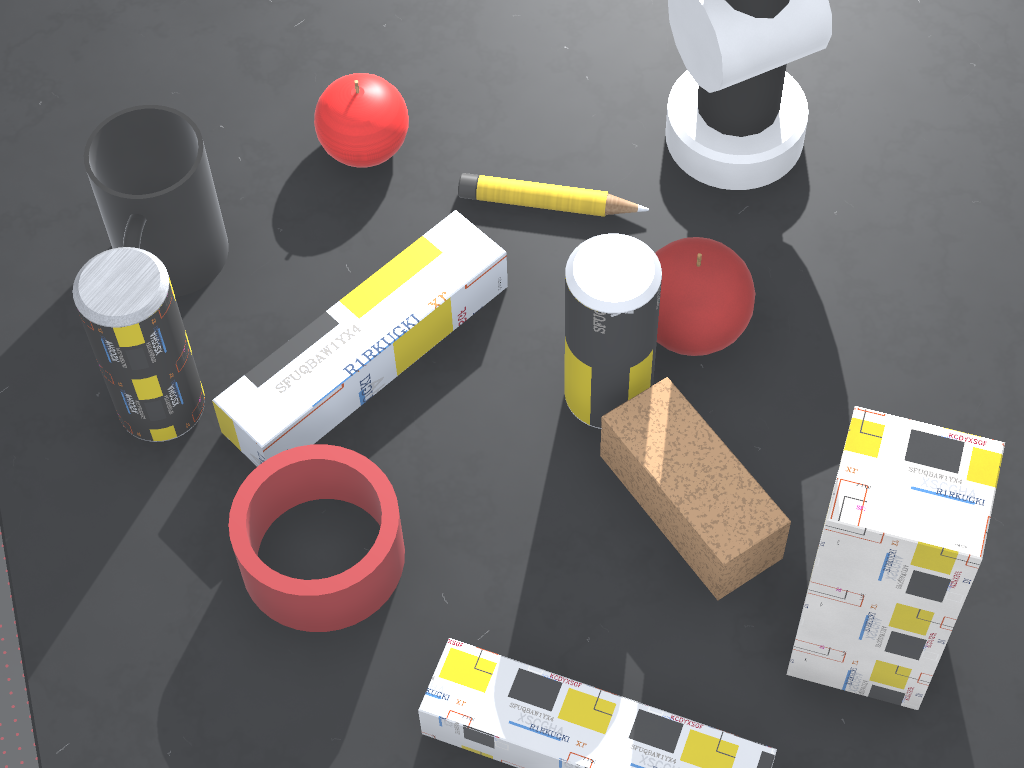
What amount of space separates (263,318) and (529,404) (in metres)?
0.178

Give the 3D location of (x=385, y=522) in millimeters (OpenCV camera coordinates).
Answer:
(-70, 77, 1065)

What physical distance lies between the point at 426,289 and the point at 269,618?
22.0 centimetres

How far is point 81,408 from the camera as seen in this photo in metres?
1.164

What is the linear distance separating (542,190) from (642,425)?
20.4 centimetres

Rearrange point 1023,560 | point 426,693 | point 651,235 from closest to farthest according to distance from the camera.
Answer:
1. point 426,693
2. point 1023,560
3. point 651,235

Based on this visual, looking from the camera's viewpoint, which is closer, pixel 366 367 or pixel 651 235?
pixel 366 367

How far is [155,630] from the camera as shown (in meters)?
1.086

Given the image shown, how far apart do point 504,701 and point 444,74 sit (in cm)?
47.1

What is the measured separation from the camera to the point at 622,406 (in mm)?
1101

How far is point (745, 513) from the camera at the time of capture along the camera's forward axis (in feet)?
3.489

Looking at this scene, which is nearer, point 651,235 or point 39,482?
point 39,482

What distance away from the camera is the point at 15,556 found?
1112 mm

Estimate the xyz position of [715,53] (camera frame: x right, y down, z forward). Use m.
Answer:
(0.121, -0.196, 1.134)

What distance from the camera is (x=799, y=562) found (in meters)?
1.100

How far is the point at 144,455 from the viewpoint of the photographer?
3.759ft

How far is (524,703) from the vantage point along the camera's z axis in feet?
3.346
